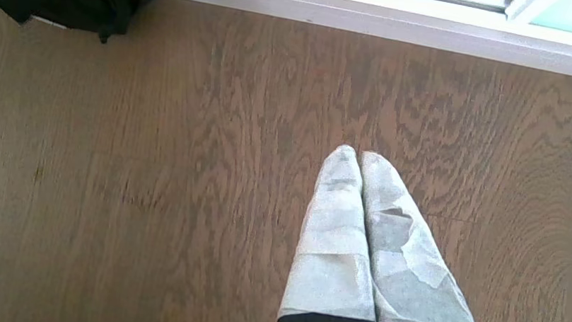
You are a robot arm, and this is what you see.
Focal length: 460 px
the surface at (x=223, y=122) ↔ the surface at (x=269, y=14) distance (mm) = 146
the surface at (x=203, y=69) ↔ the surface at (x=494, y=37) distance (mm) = 351
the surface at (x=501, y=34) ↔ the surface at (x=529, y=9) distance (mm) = 62
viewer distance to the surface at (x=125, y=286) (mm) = 553
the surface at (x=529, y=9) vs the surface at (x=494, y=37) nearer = surface at (x=529, y=9)
